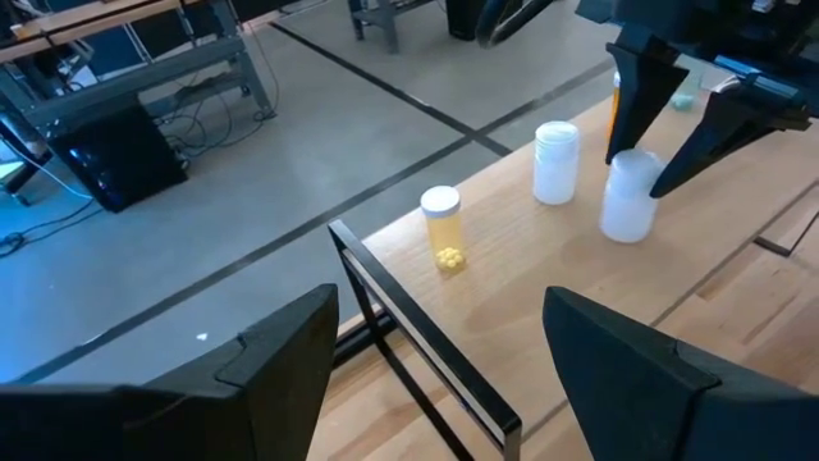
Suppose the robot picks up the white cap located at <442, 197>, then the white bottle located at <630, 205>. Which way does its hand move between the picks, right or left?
right
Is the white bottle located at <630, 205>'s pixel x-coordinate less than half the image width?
no
